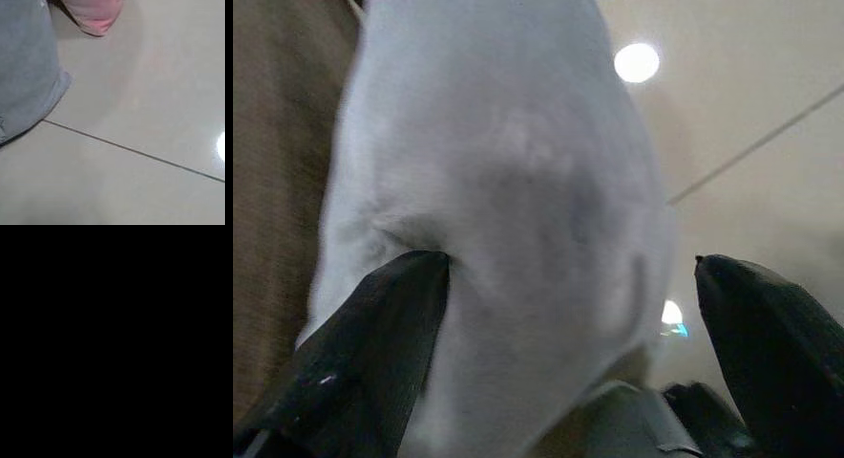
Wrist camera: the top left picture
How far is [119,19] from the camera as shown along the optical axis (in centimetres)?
72.4

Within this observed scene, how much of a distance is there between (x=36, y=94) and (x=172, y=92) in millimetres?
234

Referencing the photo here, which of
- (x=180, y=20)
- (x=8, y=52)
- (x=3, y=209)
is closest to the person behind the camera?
(x=8, y=52)

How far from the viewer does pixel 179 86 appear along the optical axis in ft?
2.254

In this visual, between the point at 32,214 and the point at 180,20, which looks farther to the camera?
the point at 180,20

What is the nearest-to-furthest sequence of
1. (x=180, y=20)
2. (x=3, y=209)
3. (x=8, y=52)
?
(x=8, y=52) → (x=3, y=209) → (x=180, y=20)

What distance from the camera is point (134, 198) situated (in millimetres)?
602

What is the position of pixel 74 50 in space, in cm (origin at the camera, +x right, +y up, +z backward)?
(-6.6, 10.5, -68.3)

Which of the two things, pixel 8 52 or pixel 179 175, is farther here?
pixel 179 175

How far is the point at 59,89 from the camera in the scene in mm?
633

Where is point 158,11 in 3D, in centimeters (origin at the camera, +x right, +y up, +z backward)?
(8.3, 18.5, -74.3)

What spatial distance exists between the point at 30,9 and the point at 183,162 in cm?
33.3

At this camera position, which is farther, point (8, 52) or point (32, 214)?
point (32, 214)

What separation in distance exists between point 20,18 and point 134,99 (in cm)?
28.1

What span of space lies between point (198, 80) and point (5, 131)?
0.334m

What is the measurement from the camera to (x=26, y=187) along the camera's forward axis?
588mm

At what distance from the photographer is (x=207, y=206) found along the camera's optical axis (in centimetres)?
60.9

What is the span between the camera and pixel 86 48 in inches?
27.14

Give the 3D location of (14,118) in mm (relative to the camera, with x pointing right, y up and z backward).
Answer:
(-140, -9, -564)

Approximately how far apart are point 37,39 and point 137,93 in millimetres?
231

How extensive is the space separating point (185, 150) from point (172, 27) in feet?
0.755

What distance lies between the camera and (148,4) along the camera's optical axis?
0.746 metres

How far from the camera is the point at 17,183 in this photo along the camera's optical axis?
0.588 m
